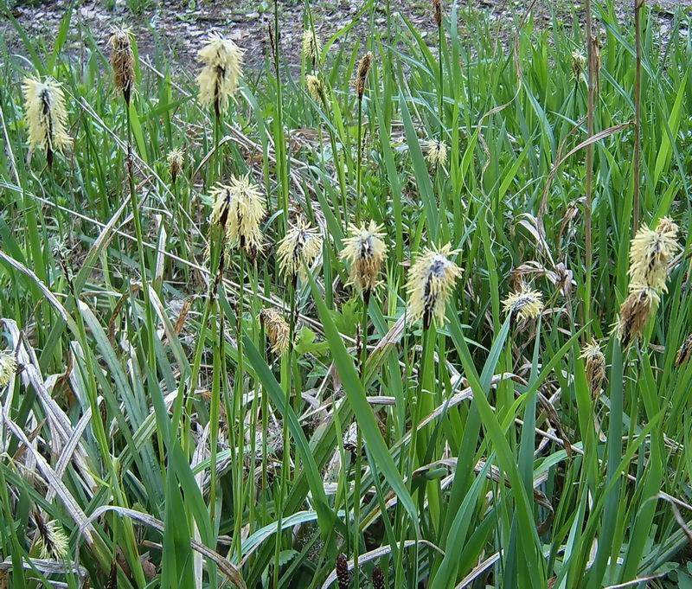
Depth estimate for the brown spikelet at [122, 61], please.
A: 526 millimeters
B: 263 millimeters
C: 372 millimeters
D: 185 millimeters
C
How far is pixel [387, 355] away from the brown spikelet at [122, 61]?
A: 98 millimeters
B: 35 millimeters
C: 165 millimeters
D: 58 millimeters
C
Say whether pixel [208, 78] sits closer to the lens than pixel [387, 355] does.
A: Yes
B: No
A
